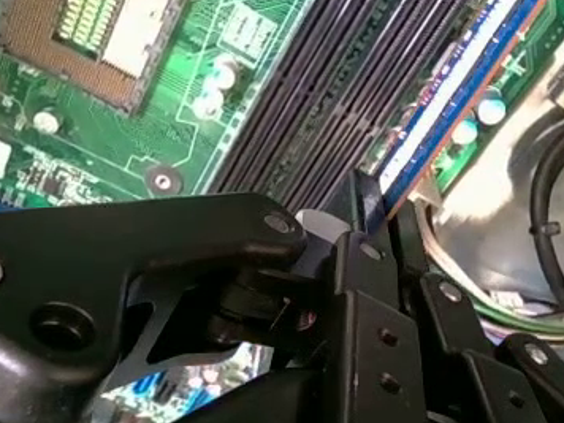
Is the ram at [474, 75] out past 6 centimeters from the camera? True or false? true
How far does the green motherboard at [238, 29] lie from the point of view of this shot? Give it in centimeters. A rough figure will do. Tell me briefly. From where the picture was taken, the green motherboard at [238, 29] is about 18 centimeters away.
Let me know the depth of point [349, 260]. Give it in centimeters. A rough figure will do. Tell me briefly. From the lens, point [349, 260] is about 12 centimeters away.
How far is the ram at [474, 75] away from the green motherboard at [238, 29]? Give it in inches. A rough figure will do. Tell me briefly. From the ram at [474, 75] to the green motherboard at [238, 29] it is 3 inches.
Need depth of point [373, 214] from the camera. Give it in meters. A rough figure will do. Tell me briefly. The depth of point [373, 214] is 0.14 meters.
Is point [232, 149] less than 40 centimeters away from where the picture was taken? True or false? true
